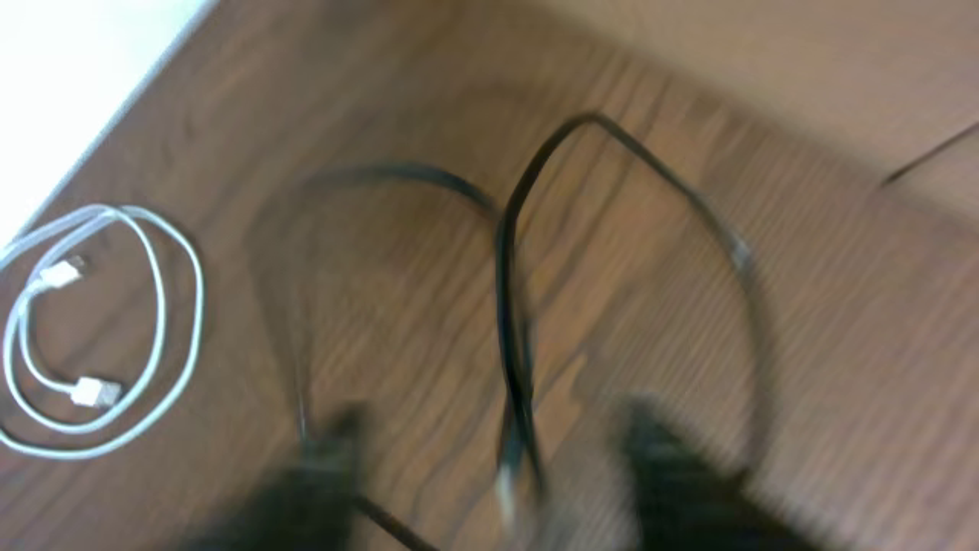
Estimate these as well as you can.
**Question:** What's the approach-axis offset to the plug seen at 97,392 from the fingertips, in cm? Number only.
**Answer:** 16.1

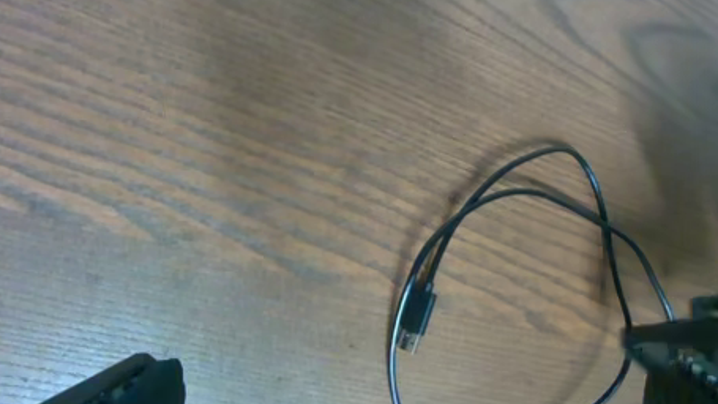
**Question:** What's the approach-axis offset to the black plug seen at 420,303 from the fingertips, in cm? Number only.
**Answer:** 19.8

